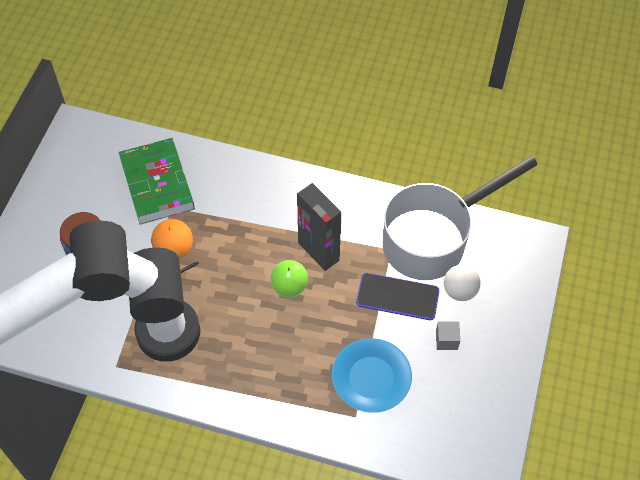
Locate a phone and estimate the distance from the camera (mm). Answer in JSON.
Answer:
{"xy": [398, 296], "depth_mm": 1946}

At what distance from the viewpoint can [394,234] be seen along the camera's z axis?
2.02 metres

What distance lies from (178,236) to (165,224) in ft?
0.12

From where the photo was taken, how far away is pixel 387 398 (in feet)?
6.02

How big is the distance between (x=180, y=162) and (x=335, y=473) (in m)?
1.08

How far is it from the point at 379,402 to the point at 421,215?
421mm

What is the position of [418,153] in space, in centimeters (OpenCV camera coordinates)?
(32.4, -28.4, 328.3)

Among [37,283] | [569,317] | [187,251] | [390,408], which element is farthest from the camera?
[569,317]

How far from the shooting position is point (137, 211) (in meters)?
2.02

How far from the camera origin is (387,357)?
6.166 feet

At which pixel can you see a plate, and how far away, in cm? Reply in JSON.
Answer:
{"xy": [371, 375], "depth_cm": 186.5}

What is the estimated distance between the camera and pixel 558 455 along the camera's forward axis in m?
2.76

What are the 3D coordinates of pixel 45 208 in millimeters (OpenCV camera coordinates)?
(-565, -65, 2056)

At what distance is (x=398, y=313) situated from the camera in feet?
6.33

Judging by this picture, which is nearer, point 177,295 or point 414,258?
point 177,295

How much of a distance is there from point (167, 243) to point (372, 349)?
44.5cm

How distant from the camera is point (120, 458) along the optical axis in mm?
2749

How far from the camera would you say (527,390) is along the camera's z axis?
6.090ft

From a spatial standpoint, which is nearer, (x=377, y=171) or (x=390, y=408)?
(x=390, y=408)
